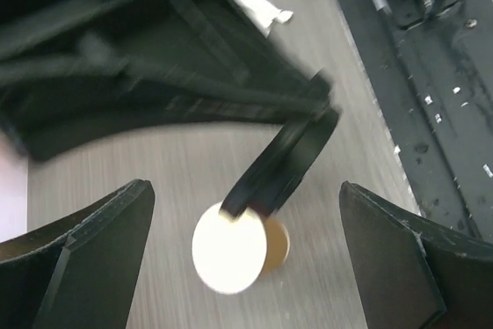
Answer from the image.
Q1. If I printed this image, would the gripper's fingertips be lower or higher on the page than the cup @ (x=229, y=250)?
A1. higher

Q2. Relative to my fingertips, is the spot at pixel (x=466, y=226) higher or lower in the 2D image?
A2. lower

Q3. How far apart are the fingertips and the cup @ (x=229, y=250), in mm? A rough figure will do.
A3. 214

